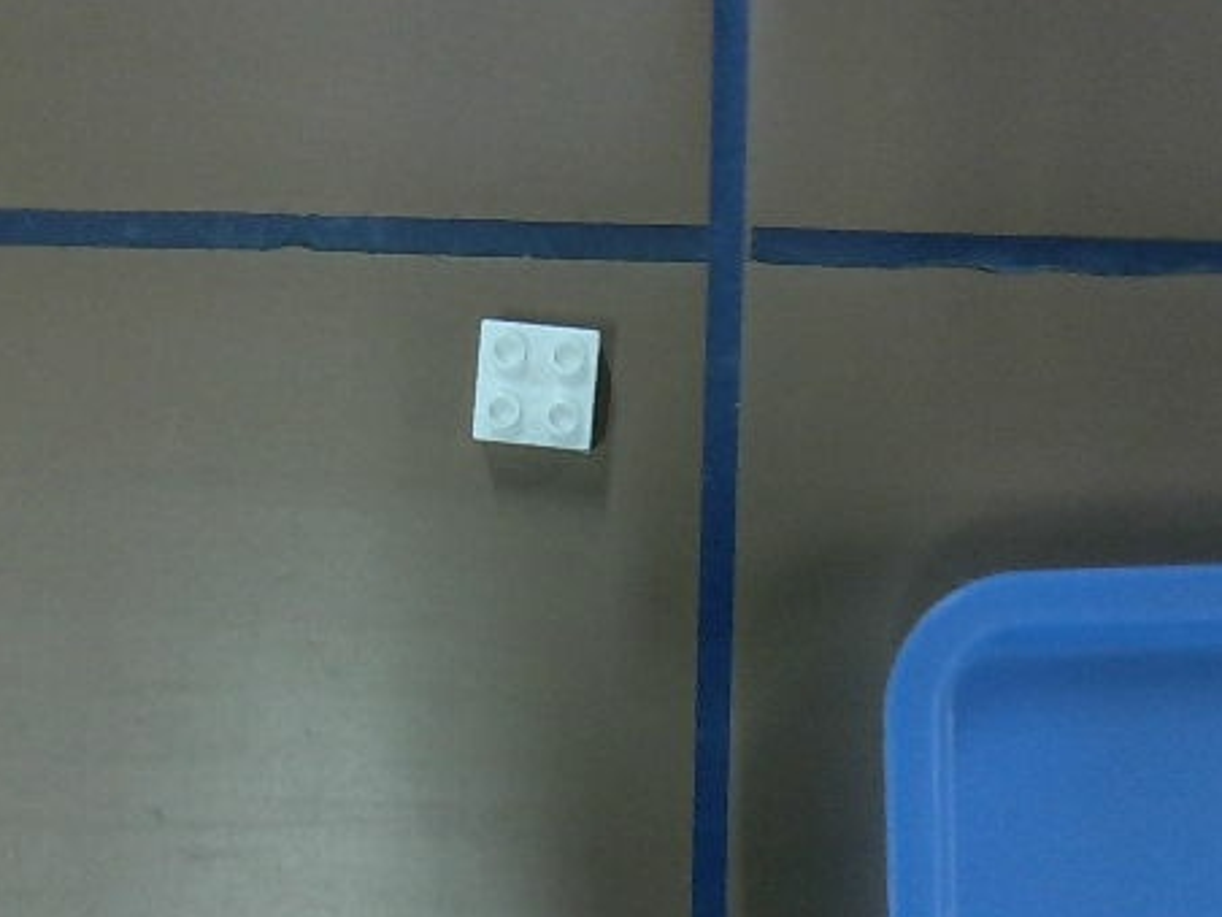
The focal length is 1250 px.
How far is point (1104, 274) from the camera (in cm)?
35.2
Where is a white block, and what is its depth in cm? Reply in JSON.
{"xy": [533, 369], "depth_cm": 34.0}
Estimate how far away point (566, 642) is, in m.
0.36
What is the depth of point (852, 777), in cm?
36.6
